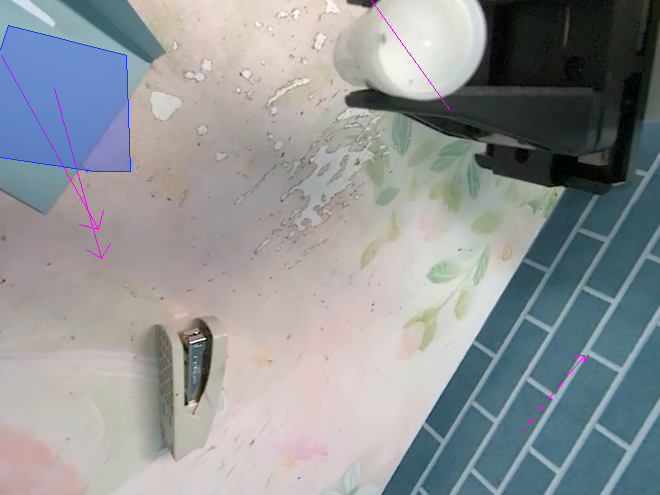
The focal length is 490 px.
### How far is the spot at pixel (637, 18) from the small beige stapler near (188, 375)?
33.2 centimetres

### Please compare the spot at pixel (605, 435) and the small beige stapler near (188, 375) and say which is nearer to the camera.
The small beige stapler near (188, 375)

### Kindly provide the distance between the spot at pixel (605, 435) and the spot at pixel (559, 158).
48.8 centimetres

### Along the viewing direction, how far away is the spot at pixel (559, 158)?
20.9 centimetres

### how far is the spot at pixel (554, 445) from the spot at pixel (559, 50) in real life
54.3 centimetres

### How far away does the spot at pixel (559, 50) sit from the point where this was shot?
18.2 centimetres

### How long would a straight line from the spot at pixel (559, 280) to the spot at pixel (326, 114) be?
43.3 centimetres

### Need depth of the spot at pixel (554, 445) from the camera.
61.9 centimetres

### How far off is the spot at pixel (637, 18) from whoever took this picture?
16.8 centimetres

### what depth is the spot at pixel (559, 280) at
67.8 centimetres

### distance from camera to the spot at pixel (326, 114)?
38.9 centimetres

